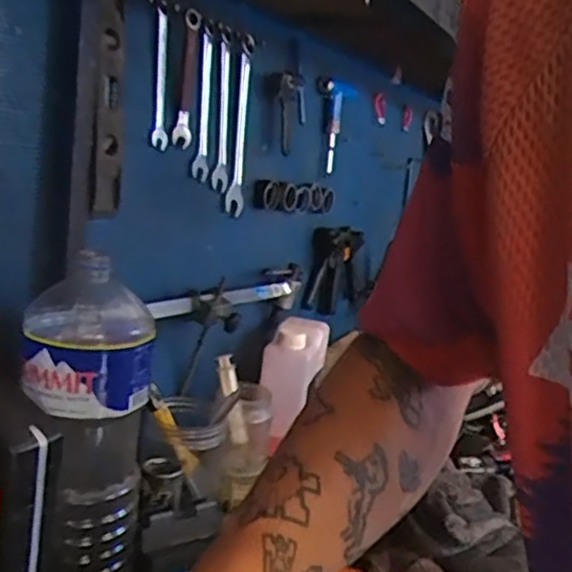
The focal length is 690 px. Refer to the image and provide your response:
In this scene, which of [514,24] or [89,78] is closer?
[514,24]

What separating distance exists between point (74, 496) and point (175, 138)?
391 millimetres

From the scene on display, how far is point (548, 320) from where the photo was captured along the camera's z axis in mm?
267

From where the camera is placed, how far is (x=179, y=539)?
0.656 metres

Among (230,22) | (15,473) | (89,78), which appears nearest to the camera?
(15,473)

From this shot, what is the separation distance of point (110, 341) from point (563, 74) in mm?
380

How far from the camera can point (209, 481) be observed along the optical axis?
795mm

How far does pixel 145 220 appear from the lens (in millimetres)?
734

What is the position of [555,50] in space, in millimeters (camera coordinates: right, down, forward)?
(99, -87, 255)

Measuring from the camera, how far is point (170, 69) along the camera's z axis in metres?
0.735

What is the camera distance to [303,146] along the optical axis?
1.004 metres

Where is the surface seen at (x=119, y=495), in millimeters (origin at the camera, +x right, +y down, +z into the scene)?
(-140, 176, 571)

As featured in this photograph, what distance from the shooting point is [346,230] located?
1203 mm

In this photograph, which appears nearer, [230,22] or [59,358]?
[59,358]

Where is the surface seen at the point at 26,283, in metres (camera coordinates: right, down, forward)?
(-0.227, -0.002, 0.600)

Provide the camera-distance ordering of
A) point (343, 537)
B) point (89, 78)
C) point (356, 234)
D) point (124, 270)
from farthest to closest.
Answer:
point (356, 234), point (124, 270), point (89, 78), point (343, 537)

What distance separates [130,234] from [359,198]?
61.4 cm

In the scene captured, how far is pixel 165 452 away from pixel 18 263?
0.267m

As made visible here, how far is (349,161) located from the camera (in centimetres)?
118.7

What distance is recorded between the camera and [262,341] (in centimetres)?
100.8

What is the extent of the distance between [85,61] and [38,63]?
4.7 centimetres

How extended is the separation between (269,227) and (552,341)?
0.727 metres

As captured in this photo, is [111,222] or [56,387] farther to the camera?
[111,222]
